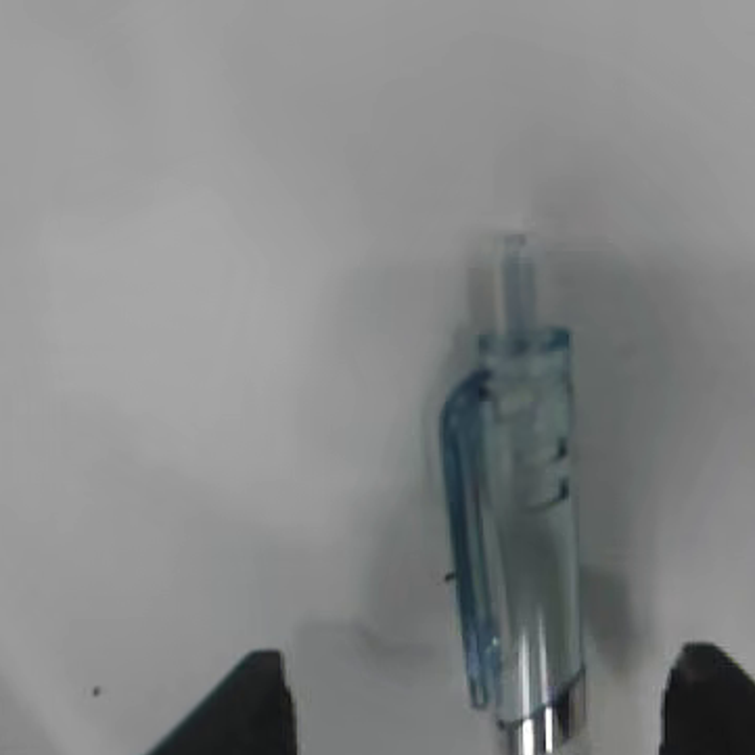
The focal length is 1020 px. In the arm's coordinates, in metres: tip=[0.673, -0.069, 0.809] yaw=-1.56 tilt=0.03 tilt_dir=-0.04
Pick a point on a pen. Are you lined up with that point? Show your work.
Pen: at (509, 413)
Spot straight below the gripper: (472, 655)
Offset right in the image ≈ 0.003 m
Offset up in the image ≈ 0.031 m
Image right, in the arm's axes = (cos(yaw), sin(yaw)) = (cos(-1.56), sin(-1.56)) = (0.011, -1.000)
Image up, in the arm's axes = (-sin(yaw), cos(yaw)) = (1.000, 0.011)
Move = offset right · image right + offset up · image up = 0.003 · (0.011, -1.000) + 0.031 · (1.000, 0.011) = (0.031, -0.003) m
Target = tip + move = (0.673, -0.069) + (0.031, -0.003) = (0.704, -0.072) m
Length of the move = √(0.031² + (-0.003)²) = 0.031 m
Lined up (within 0.02 m)? 0.031 ≥ 0.02, so no
